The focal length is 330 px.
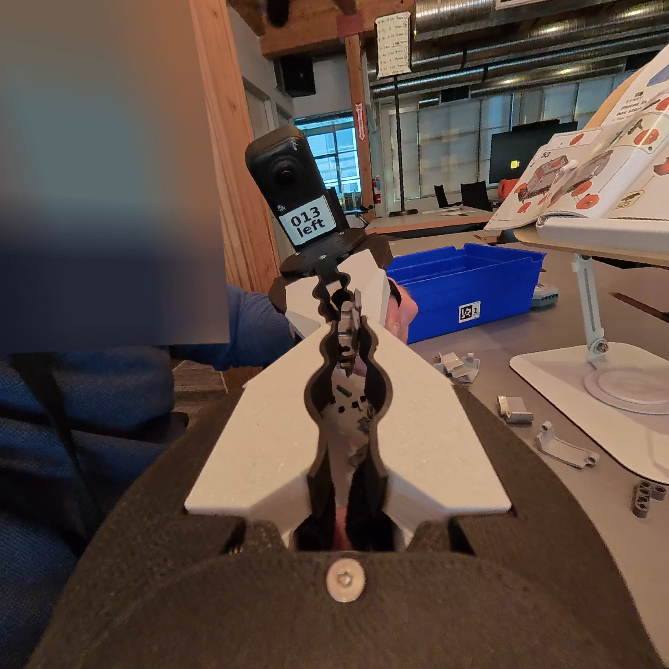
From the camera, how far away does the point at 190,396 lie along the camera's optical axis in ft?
6.847

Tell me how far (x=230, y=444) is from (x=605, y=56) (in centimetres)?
768.7

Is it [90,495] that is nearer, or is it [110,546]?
[110,546]

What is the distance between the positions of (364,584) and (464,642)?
0.015 m

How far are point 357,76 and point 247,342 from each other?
16.708 ft

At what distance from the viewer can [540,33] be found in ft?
14.702

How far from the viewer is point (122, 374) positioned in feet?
0.904

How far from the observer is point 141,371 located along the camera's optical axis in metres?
0.291

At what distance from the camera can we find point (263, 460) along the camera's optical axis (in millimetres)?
72

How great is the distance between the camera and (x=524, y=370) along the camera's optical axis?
1.308 feet

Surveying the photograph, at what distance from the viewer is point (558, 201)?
33.1cm

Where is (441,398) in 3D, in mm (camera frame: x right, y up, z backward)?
(30, -18, -88)

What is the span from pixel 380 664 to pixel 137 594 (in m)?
0.038

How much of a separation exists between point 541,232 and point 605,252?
72 mm

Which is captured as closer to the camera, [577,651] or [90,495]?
[577,651]

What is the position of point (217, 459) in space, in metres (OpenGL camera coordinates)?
(-0.026, -0.028, -0.072)

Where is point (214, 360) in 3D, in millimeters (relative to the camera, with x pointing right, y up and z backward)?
(-166, -39, -464)

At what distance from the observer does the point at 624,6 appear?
13.554ft

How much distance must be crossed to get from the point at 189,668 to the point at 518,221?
473mm

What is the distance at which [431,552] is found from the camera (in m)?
0.053
